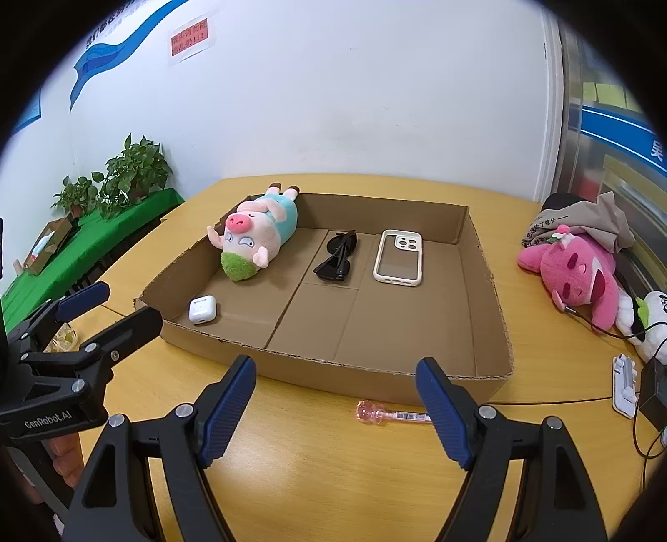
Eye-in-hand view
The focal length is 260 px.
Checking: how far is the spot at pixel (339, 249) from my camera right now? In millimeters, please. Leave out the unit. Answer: 429
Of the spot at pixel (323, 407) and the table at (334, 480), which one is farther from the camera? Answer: spot at pixel (323, 407)
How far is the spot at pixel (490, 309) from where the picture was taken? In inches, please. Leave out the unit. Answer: 10.0
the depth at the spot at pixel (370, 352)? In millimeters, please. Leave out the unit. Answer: 292
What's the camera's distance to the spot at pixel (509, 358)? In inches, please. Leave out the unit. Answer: 7.3
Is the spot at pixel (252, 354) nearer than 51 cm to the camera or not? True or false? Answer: true
